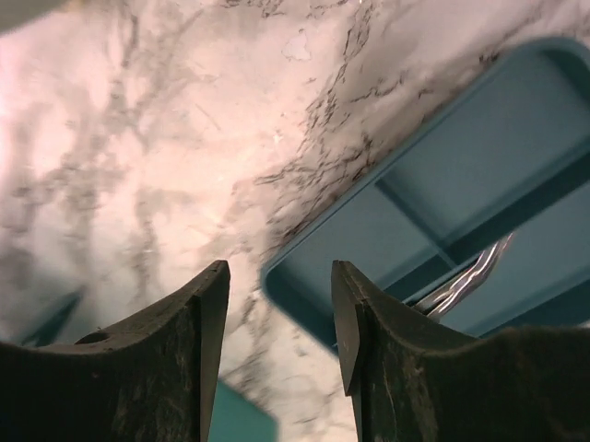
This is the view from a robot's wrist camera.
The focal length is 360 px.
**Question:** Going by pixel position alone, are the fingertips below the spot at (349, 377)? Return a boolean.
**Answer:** False.

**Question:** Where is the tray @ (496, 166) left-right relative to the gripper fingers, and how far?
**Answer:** Should be 4.8in right.

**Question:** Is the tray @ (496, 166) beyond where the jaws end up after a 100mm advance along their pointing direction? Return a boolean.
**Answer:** false

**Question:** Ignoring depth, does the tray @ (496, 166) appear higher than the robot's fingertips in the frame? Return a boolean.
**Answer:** True.

